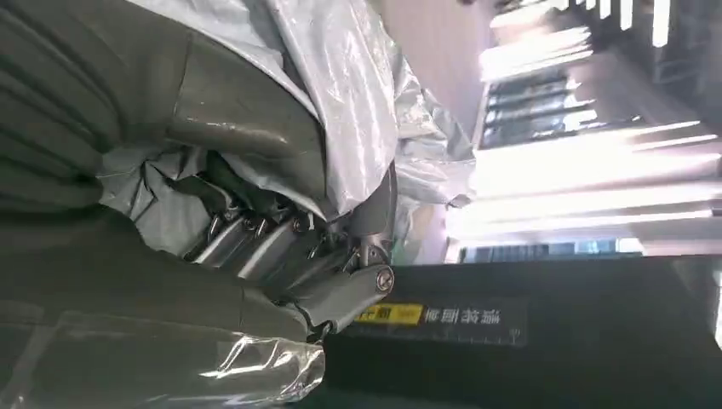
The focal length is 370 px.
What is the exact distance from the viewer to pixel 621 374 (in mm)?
225
